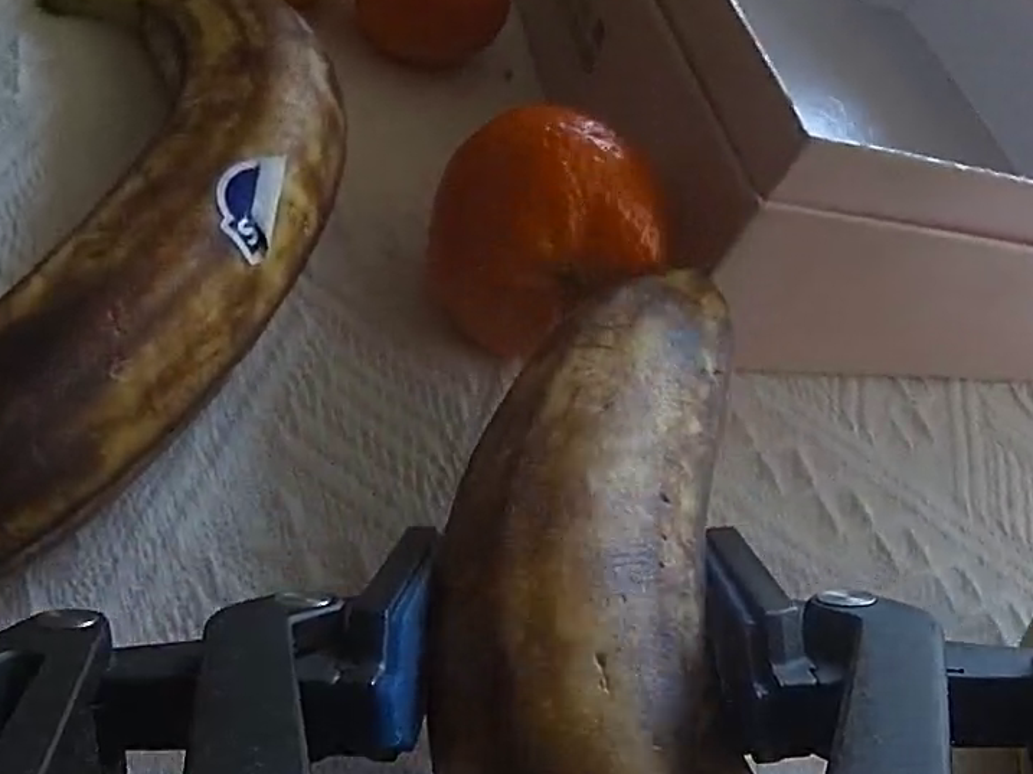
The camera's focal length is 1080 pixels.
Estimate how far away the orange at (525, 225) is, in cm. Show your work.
Real size ~ 4.9 cm
Endpoints: (430, 285), (640, 154)
Size in the image = sqrt((640 - 430)**2 + (285 - 154)**2) = 248 px
Depth = focal length * real size / size in the image = 1080 * 4.9 / 248 = 21.3 cm
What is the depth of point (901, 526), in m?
0.232
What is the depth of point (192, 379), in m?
0.157
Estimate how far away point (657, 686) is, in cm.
10.6
